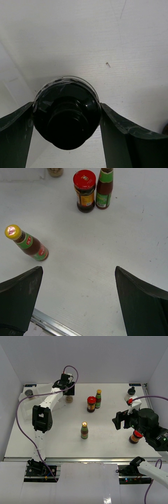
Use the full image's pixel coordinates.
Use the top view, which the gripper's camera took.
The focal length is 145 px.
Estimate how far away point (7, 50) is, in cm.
23.4
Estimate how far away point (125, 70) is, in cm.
23.7
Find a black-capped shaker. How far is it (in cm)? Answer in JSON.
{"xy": [66, 117], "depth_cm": 10.4}
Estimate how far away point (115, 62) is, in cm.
23.6
